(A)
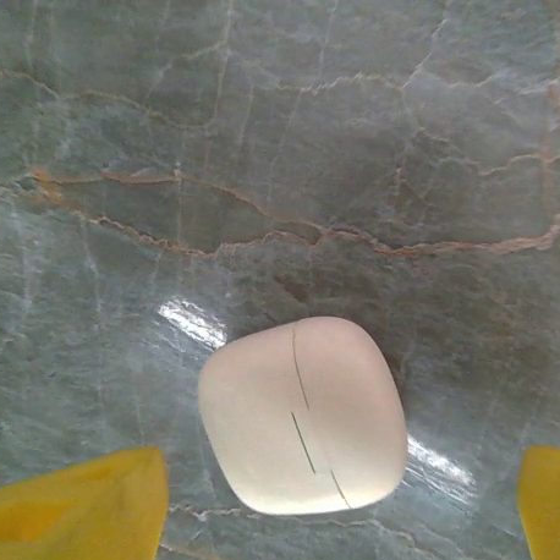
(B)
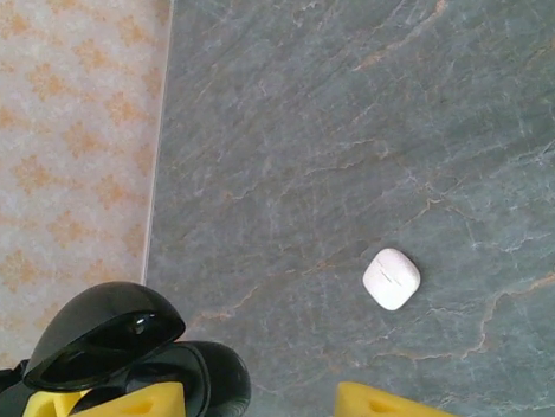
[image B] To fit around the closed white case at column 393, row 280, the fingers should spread 4.4cm.
